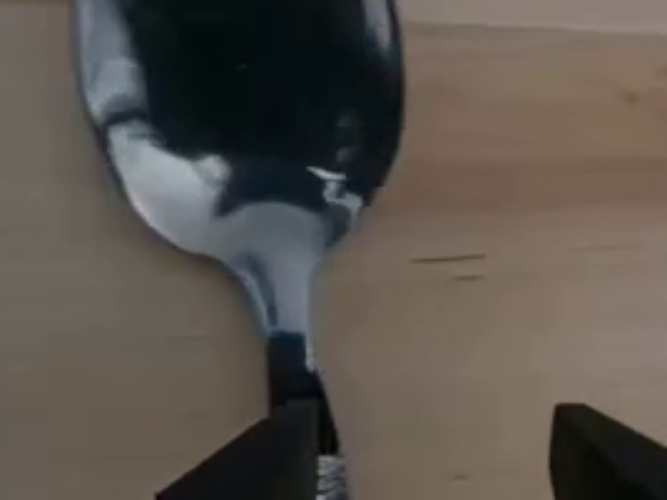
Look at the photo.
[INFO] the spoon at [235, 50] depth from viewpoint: 12 cm
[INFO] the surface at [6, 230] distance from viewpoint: 12 cm
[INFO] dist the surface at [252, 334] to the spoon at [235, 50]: 4 cm
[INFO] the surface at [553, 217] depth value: 13 cm
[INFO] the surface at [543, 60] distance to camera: 13 cm
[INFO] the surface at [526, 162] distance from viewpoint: 13 cm
